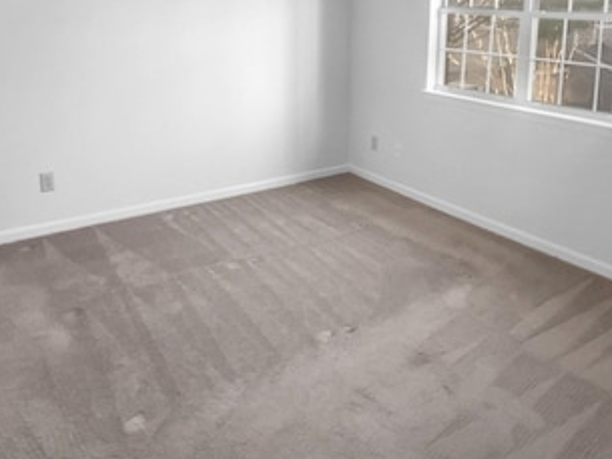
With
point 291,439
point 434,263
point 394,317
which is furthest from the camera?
point 434,263

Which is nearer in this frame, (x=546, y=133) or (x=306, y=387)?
(x=306, y=387)

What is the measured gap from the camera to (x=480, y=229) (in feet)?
15.5

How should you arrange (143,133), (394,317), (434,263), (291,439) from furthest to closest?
1. (143,133)
2. (434,263)
3. (394,317)
4. (291,439)

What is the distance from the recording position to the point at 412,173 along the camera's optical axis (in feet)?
17.6

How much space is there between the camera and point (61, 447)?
2559 mm

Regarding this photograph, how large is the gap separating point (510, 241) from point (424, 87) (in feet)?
4.38

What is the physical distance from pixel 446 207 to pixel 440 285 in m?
1.33

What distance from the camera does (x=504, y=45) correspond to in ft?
15.1

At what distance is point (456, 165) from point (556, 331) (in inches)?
74.1

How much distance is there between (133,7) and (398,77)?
1.88 metres

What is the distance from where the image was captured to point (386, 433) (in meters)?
2.56

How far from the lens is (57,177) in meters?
4.68

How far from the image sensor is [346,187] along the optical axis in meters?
5.68

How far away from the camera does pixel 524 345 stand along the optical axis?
124 inches

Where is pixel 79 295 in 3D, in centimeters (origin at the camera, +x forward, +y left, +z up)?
(381, 112, -34)

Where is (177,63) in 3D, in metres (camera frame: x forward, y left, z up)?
(4.99, 0.83, 1.11)

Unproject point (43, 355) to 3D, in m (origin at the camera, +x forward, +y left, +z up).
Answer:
(3.20, 1.09, -0.54)

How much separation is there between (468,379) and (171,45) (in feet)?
10.3

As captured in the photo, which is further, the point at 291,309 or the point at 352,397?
the point at 291,309

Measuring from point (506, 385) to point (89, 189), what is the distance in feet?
10.1

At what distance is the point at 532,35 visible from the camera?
4289 millimetres

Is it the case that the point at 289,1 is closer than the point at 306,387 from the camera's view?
No
